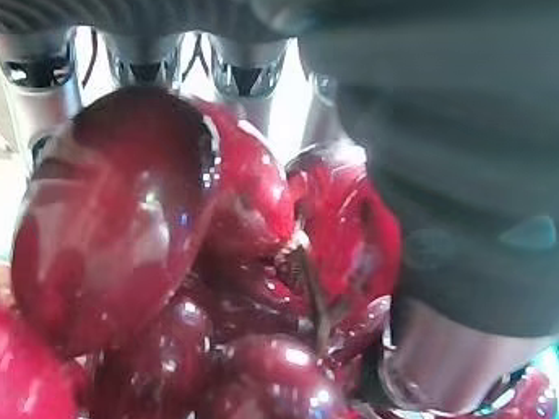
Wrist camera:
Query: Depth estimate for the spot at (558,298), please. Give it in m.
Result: Somewhere near 0.074 m.
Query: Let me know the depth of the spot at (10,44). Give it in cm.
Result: Maybe 9.6 cm.
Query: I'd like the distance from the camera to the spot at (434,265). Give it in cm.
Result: About 7.8 cm from the camera.
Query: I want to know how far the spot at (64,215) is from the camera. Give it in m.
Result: That's 0.076 m.
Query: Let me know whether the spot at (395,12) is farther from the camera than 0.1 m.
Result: No.
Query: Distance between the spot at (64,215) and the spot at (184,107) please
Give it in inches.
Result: My estimate is 1.1 in.
